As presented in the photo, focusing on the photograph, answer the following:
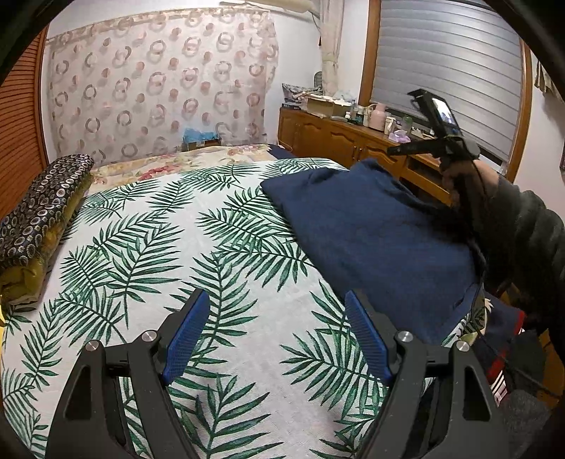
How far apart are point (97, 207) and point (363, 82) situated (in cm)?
210.4

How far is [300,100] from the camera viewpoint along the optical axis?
180.3 cm

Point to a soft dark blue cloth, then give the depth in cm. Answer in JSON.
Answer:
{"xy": [374, 240], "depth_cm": 27.4}

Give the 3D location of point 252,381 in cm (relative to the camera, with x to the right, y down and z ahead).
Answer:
(-2.0, 10.6, 12.5)

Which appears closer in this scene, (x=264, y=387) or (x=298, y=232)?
(x=264, y=387)

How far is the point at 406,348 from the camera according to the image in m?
0.062

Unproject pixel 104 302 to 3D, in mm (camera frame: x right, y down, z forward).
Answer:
(-163, 65, 143)

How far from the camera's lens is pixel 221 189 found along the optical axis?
0.337 metres

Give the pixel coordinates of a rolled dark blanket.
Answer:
(38, 226)

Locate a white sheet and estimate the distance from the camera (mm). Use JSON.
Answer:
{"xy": [198, 254], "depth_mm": 216}

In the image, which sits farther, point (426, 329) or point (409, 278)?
point (409, 278)

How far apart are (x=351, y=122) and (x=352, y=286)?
70.53 inches

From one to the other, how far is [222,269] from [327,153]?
5.577ft

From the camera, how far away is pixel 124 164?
103.6 centimetres

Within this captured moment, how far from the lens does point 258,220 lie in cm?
28.3

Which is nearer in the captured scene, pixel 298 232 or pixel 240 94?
pixel 298 232

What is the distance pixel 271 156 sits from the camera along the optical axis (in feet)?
4.353

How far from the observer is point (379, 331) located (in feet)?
0.246

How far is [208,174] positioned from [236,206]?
0.425 feet

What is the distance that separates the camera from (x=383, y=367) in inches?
2.40
